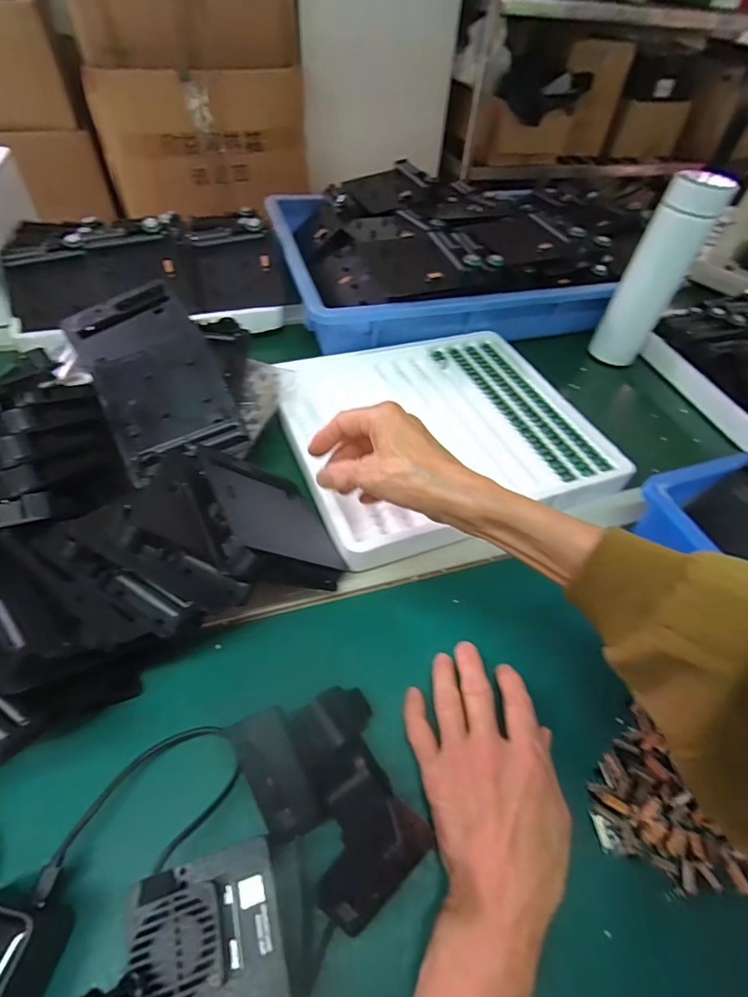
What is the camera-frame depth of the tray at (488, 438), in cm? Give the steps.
Edges: (322, 520), (603, 433)
True span across the view ≈ 32.7 cm
Apparent span = √((603 − 322)² + (520 − 433)²) = 294 px
Focal length ≈ 460 px
Depth = focal length × true span / apparent span = 460 × 32.7 / 294 = 51.2 cm
